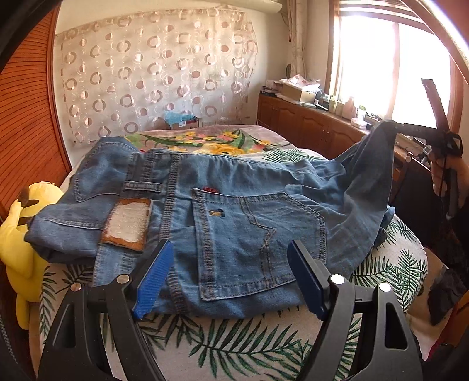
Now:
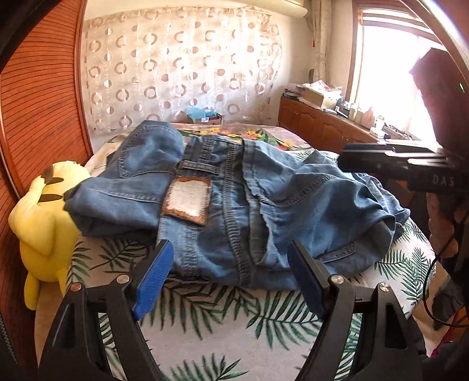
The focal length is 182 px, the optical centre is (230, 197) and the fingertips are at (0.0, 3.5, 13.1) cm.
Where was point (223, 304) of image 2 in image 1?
[166, 331]
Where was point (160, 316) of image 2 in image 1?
[111, 338]
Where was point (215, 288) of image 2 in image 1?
[158, 314]
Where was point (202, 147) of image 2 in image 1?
[144, 164]
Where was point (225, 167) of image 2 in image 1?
[168, 182]
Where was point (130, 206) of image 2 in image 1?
[74, 235]
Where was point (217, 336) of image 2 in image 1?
[160, 362]
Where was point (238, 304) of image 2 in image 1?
[180, 332]
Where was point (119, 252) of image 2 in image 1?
[77, 277]
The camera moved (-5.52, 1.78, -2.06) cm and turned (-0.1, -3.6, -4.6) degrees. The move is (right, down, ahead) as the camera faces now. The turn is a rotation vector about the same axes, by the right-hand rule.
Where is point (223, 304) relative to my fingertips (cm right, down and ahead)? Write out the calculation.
Match in image 1: (166, 331)
Lens distortion: too large to triangulate
Depth ≈ 15.3 cm
Right of the camera ≈ -0.7 cm
Down from the camera ≈ 10.3 cm
Offset = (right, down, depth) - fingertips = (-0.7, 10.3, 15.3) - (0.0, 3.5, 13.1) = (-0.7, 6.8, 2.2) cm
Between the fingers? no
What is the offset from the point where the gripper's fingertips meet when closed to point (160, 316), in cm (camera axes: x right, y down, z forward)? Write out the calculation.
Match in image 1: (111, 338)
Lens distortion: too large to triangulate
Depth ≈ 13.6 cm
Right of the camera ≈ -6.6 cm
Down from the camera ≈ 11.3 cm
Offset = (right, down, depth) - fingertips = (-6.6, 11.3, 13.6) - (0.0, 3.5, 13.1) = (-6.6, 7.8, 0.5) cm
Between the fingers? no
